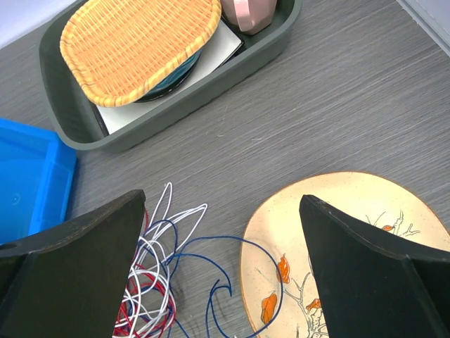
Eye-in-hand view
Fingertips to the blue plastic bin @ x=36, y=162, what's the distance, in cm?
Answer:
~38.6 centimetres
Fingertips to the bird-painted plate @ x=369, y=197, what's the distance, in cm?
Answer:
~19.3 centimetres
